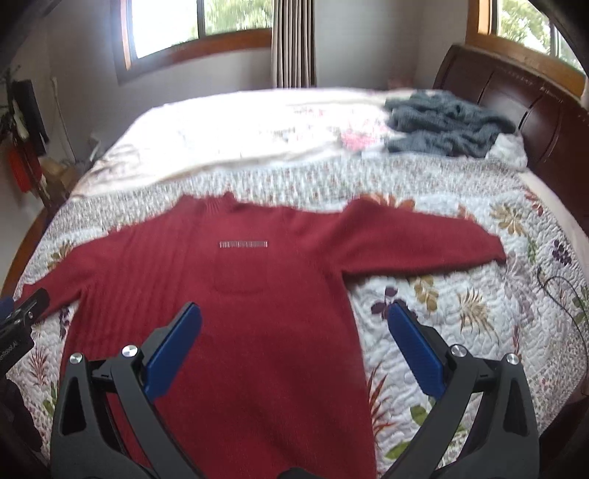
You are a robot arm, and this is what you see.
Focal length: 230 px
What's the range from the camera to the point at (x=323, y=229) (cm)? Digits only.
39.7
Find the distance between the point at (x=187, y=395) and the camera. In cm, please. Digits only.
20.6
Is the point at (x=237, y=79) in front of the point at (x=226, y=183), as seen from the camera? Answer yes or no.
No
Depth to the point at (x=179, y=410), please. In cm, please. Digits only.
18.9
